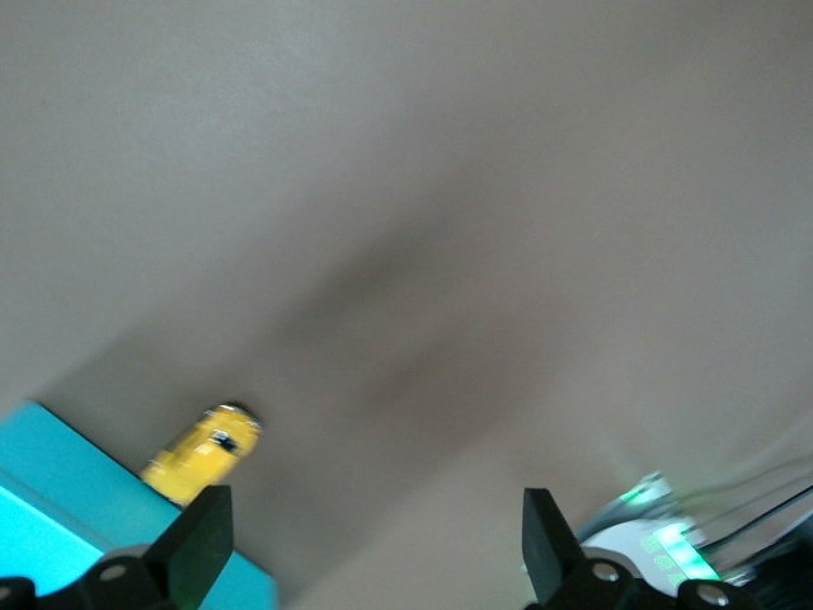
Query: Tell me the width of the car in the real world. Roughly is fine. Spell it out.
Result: forty-eight millimetres
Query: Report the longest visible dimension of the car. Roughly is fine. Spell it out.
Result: ninety-seven millimetres
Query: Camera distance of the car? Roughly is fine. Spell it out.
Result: four hundred nine millimetres
